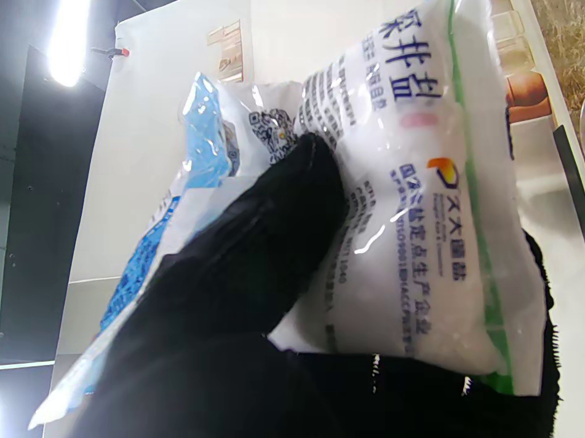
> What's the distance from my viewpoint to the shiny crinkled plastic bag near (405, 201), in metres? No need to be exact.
Roughly 0.07 metres from the viewpoint.
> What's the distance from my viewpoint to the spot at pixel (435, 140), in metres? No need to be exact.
Roughly 0.07 metres from the viewpoint.
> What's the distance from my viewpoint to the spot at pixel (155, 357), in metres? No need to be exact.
Roughly 0.06 metres from the viewpoint.
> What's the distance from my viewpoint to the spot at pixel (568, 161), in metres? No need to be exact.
Roughly 0.52 metres from the viewpoint.
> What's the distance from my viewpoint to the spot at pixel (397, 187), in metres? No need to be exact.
Roughly 0.07 metres from the viewpoint.
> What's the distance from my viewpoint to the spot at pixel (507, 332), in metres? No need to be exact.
Roughly 0.07 metres from the viewpoint.
